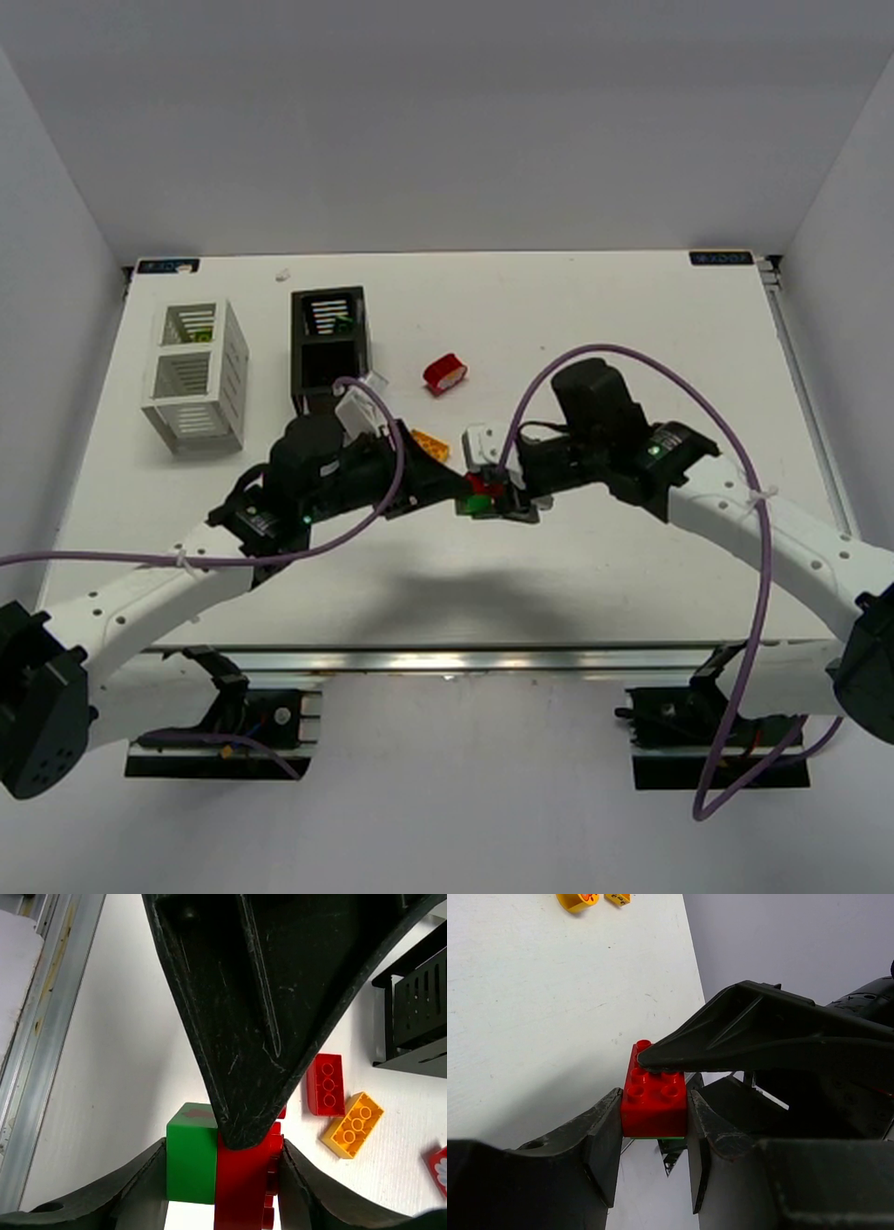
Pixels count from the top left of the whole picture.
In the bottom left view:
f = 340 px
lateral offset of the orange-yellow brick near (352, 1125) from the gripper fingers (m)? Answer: It comes to 0.119 m to the right.
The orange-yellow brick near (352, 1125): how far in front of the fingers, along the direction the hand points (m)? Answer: 0.122 m along the approach axis.
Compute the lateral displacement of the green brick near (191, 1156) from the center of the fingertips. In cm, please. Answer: About 1.1 cm to the left.
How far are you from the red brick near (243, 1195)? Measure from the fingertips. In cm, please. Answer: Looks like 2.8 cm.
